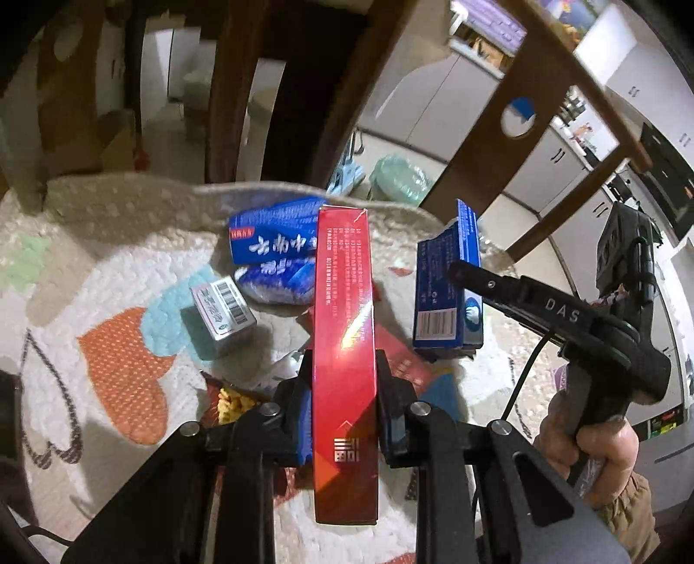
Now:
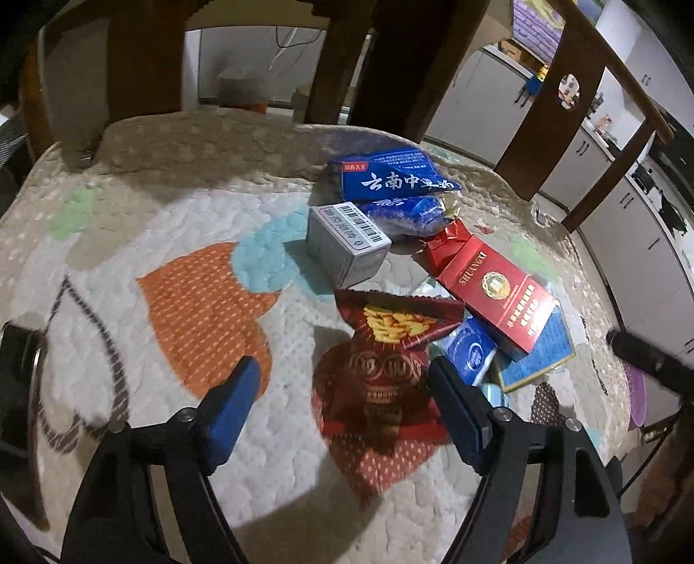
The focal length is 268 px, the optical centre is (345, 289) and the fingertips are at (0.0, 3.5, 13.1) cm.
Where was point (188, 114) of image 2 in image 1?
[108, 176]
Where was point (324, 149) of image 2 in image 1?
[223, 207]
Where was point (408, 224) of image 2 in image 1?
[286, 293]
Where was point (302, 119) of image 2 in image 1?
[203, 178]
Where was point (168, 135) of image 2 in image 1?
[95, 195]
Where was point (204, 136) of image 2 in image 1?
[124, 197]
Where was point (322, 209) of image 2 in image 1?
[199, 290]
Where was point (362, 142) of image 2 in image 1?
[261, 197]
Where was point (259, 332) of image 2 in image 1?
[160, 391]
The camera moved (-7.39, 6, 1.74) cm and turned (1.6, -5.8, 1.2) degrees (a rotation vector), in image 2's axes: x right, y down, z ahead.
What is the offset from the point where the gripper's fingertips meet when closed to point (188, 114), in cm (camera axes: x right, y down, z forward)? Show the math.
In image 1: (108, 176)
Lens distortion: too large to triangulate
Estimated depth ~ 17.3 cm
Right of the camera ~ -14.3 cm
Down from the camera ~ -15.9 cm
From the fingertips = (right, down, depth) - fingertips = (-14.3, -15.9, 17.3) - (0.0, 3.5, 13.1) = (-14.3, -19.4, 4.2) cm
Between the fingers? no
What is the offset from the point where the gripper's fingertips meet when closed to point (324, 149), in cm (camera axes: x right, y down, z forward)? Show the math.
In image 1: (223, 207)
Lens distortion: too large to triangulate
Estimated depth ~ 22.2 cm
Right of the camera ~ -1.9 cm
Down from the camera ~ -12.8 cm
From the fingertips = (right, down, depth) - fingertips = (-1.9, -12.8, 22.2) - (0.0, 3.5, 13.1) = (-1.9, -16.3, 9.1) cm
Between the fingers? no
